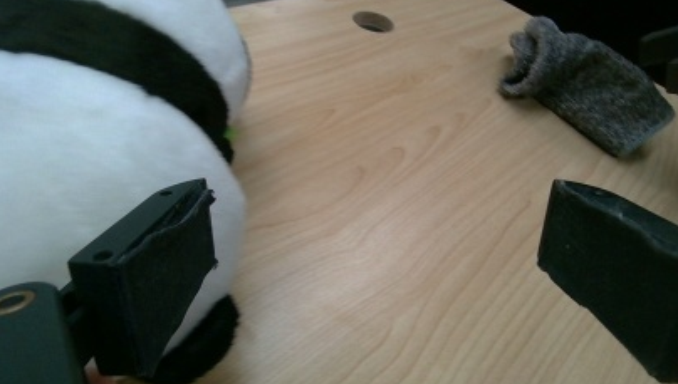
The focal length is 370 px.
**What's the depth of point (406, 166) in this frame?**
27.5 cm

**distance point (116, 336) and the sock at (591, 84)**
40.8 cm

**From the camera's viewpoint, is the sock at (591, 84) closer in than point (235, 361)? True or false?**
False

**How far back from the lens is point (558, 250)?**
8.4 cm

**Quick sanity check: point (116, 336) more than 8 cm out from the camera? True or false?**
False

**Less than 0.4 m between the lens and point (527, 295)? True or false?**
True

